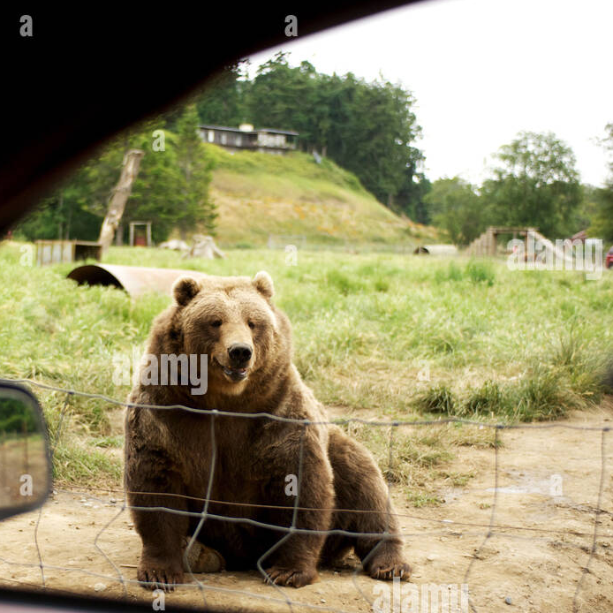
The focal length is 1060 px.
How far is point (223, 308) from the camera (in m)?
4.340
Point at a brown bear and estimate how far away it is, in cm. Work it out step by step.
Location: (246, 451)
Opposite edges: (172, 286), (313, 580)
Size in the image = √((313 − 172)² + (580 − 286)²) = 326 px
Physical size ≈ 135.0 cm
Depth = focal length × physical size / size in the image = 1060 × 135.0 / 326 = 439.0 cm
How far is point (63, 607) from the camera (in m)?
2.361
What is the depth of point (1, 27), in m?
1.872
